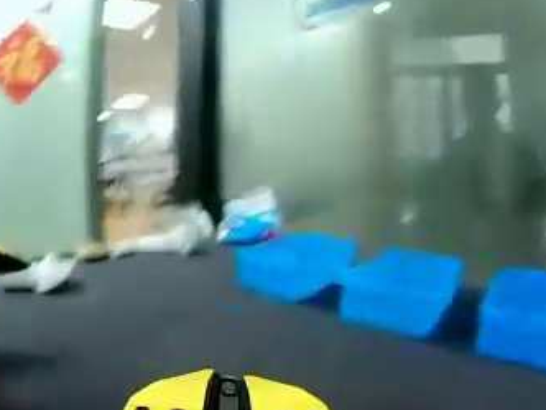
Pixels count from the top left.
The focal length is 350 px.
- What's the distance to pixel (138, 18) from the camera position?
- Depth: 1.35 meters.
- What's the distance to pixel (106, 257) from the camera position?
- Depth: 0.63 meters.
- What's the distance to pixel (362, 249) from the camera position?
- Depth: 0.70 meters.
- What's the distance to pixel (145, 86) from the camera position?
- Depth: 1.38 meters.
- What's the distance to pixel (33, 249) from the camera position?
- Depth: 1.43 meters.
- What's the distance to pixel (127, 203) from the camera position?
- Depth: 1.64 meters.
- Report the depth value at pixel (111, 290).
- That's 0.46 meters.
